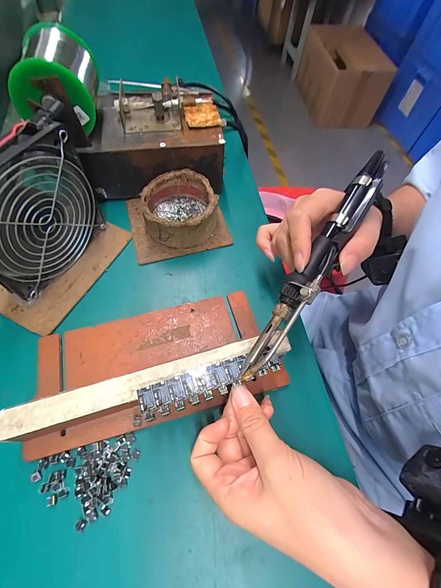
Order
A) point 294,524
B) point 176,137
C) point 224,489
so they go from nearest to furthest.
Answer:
point 294,524 → point 224,489 → point 176,137

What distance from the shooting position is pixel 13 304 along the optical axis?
0.865 ft

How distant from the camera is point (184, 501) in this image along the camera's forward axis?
0.202 meters

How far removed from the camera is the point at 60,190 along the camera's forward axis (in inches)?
9.33

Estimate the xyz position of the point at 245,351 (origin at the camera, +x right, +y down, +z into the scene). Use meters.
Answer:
(0.019, 0.045, 0.220)

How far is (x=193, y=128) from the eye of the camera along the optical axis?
304mm

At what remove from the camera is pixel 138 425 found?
0.713ft

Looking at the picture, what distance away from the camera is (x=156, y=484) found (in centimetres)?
20.5

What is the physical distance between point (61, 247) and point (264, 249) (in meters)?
0.198

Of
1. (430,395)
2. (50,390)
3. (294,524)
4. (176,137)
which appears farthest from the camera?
(176,137)

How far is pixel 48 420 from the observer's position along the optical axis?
0.188m

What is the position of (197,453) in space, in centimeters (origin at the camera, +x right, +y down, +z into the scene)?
(-1.7, 11.3, 19.4)

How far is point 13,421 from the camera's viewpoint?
186 mm

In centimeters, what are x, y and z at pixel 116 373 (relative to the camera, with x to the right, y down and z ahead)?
(-9.2, 6.9, 23.7)

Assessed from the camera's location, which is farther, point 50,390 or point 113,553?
point 50,390

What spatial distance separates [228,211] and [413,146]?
6.047 feet

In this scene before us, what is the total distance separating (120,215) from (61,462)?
272 mm

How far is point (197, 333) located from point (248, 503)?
0.135 m

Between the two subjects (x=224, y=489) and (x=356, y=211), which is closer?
(x=224, y=489)

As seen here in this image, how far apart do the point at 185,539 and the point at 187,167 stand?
34.0cm

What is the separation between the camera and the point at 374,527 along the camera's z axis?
0.480 ft

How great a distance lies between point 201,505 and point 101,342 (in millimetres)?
155

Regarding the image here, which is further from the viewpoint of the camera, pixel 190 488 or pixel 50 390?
pixel 50 390
